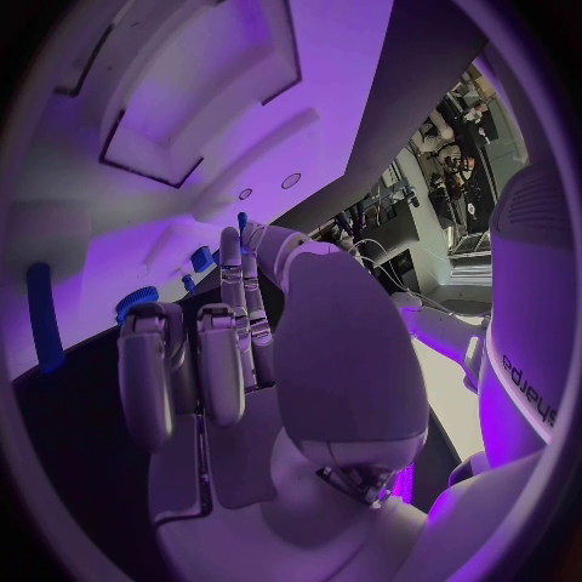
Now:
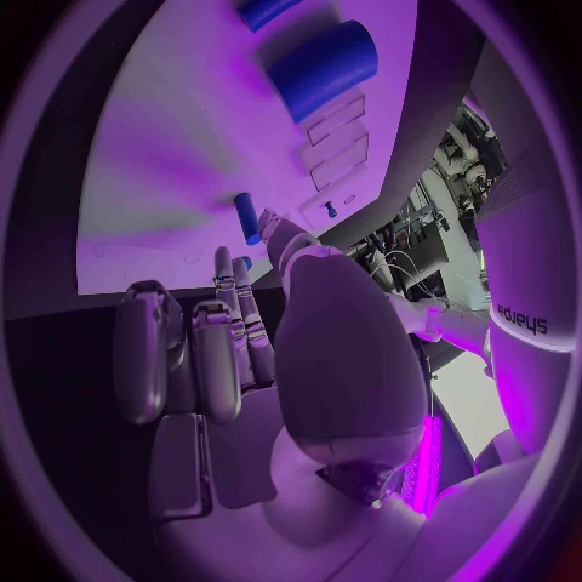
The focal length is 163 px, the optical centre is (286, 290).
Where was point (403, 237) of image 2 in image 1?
[372, 213]
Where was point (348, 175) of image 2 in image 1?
[277, 135]
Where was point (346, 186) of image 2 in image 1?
[276, 158]
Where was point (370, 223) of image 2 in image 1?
[334, 205]
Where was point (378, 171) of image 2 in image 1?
[344, 132]
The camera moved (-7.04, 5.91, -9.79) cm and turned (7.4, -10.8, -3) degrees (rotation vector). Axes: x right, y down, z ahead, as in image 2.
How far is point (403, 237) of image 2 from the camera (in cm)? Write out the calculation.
In image 1: (372, 213)
Lens distortion: too large to triangulate
Depth by eye ≈ 129.2 cm
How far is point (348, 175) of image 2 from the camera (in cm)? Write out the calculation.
In image 1: (277, 135)
Lens distortion: too large to triangulate
Depth by eye ≈ 19.7 cm
